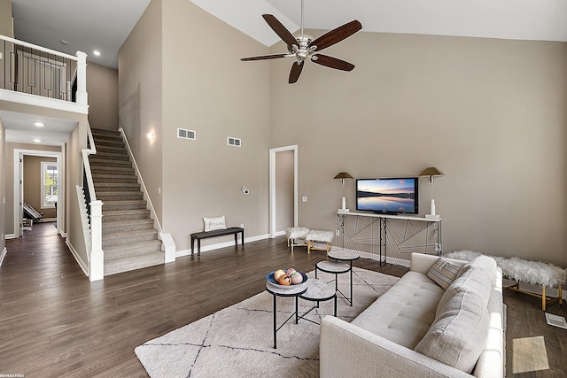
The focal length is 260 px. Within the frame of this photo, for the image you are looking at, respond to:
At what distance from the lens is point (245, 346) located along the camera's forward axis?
89.9 inches

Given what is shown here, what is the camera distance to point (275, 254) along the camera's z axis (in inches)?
213

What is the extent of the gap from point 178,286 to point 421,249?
401 cm

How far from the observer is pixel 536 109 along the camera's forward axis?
3.49 meters

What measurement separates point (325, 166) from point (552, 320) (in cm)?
409

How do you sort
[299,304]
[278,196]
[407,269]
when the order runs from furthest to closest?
[278,196]
[407,269]
[299,304]

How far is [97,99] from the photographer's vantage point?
8211 millimetres

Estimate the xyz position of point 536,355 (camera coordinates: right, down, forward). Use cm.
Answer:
(217, 143, 222)

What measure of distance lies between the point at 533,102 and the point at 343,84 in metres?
3.07

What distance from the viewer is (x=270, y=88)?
7082mm

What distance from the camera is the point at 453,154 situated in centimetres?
415

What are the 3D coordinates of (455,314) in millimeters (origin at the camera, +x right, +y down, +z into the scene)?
(948, 692, 1425)

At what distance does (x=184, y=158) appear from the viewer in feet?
17.8

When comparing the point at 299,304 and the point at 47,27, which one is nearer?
the point at 299,304

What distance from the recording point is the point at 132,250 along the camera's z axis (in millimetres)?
4656

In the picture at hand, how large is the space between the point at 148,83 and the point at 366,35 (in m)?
4.69

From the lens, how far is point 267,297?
3.30m

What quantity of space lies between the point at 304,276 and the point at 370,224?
3.07 m

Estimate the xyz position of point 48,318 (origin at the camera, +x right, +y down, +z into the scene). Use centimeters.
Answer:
(-254, 140, 280)

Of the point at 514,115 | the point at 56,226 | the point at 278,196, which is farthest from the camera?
the point at 56,226

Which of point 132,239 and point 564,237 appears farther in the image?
point 132,239

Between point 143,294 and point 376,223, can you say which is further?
point 376,223

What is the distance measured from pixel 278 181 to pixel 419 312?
20.1 feet
